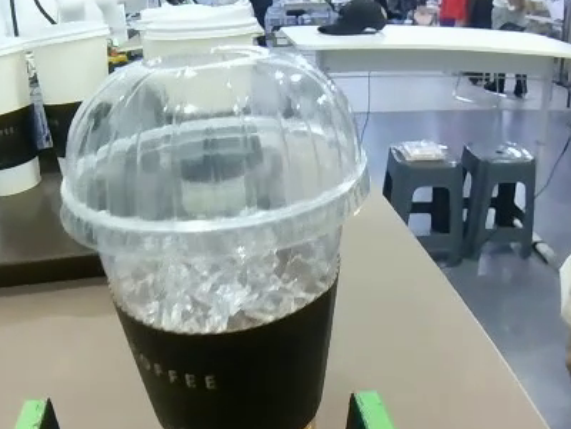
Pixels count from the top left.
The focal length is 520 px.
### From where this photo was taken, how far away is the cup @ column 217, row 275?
128 mm.

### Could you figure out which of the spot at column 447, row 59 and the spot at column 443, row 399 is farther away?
The spot at column 447, row 59.

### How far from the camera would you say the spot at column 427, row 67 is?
1694 mm.

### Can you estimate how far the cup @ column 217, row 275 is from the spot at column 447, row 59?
1715 mm.

